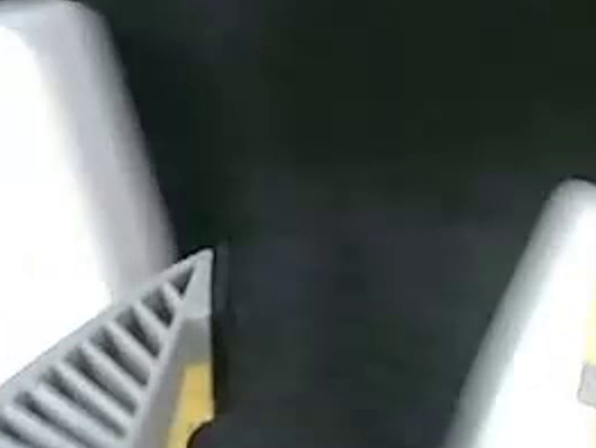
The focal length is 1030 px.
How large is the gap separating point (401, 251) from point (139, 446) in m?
0.057

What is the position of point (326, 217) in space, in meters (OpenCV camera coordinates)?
(0.004, -0.001, 0.145)

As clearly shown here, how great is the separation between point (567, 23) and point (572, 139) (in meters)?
0.016

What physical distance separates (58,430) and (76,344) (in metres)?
0.011

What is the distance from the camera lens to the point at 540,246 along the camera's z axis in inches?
5.74

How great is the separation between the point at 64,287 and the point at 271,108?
0.037m

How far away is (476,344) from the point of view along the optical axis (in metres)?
0.151

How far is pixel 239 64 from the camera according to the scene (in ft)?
0.453

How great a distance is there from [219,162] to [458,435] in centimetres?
5.4

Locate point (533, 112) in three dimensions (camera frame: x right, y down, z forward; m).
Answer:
(0.032, -0.015, 0.139)

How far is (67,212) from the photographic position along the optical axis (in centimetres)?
12.4

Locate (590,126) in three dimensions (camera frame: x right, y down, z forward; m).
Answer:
(0.039, -0.013, 0.140)

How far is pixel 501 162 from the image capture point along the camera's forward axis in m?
0.142

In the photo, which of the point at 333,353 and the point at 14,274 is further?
the point at 333,353

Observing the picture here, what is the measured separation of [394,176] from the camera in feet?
0.469

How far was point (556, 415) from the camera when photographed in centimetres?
14.1

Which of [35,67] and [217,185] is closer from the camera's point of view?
[35,67]

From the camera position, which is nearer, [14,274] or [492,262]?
[14,274]

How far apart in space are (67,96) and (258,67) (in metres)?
0.027

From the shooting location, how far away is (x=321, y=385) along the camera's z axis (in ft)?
0.507

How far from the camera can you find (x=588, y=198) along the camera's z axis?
0.140 meters
